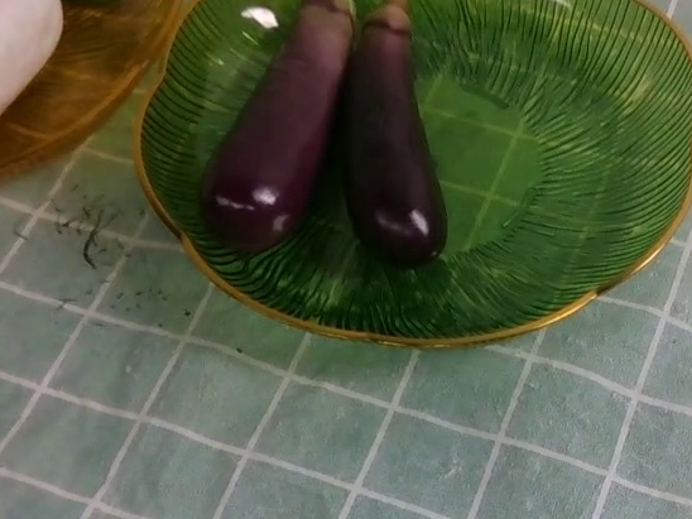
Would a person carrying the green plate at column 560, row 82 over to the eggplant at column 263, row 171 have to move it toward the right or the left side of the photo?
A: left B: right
A
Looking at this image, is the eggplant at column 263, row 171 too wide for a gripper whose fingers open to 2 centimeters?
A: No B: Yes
B
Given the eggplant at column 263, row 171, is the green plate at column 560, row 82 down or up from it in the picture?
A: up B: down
A
